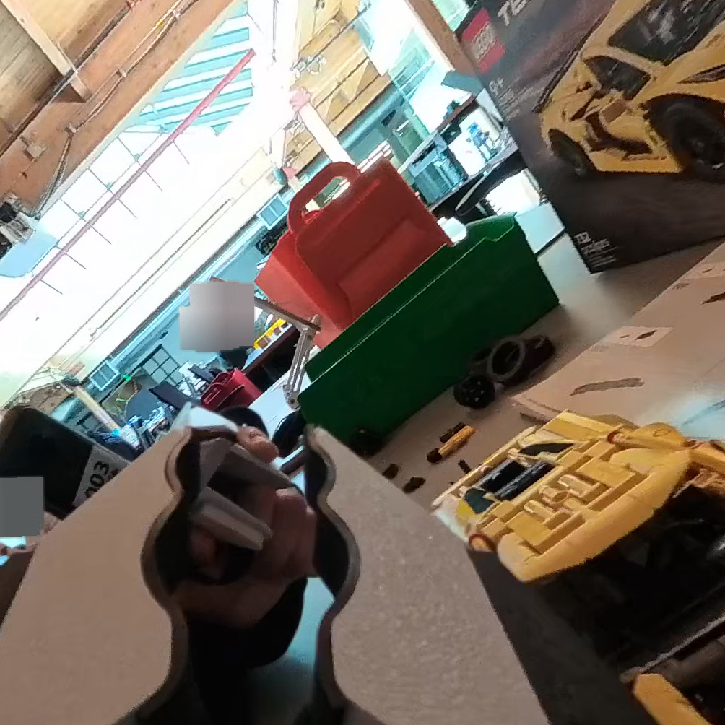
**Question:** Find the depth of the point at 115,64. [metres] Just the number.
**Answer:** 5.135

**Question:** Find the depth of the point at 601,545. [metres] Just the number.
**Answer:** 0.190

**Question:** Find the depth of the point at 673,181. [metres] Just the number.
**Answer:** 0.536

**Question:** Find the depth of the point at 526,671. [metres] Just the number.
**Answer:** 0.072

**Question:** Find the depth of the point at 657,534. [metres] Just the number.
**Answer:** 0.214

